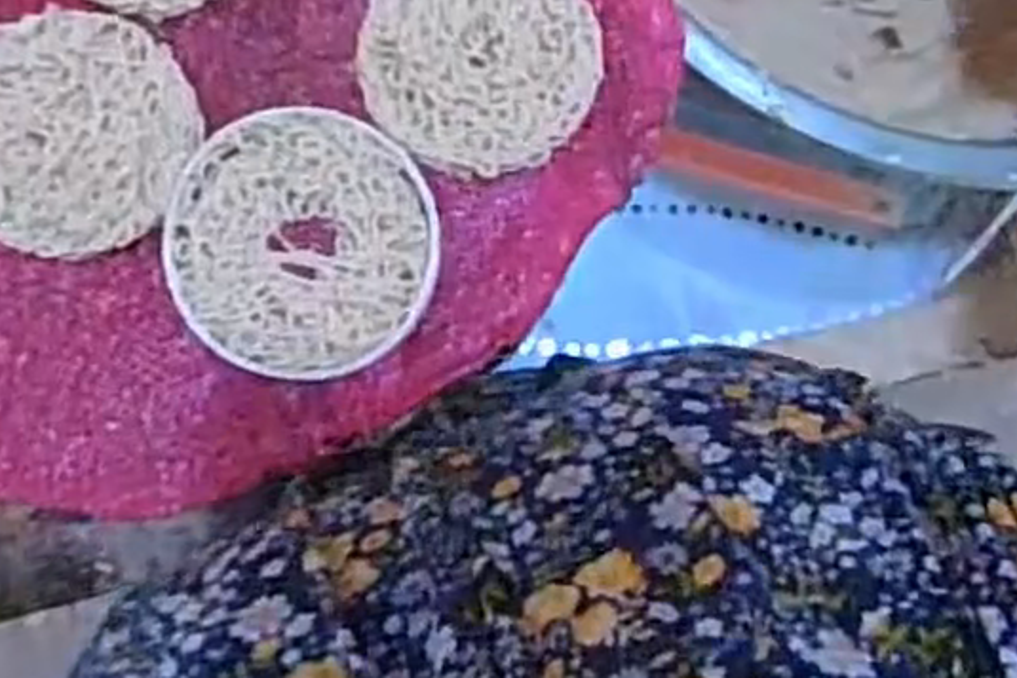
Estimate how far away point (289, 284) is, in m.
0.425
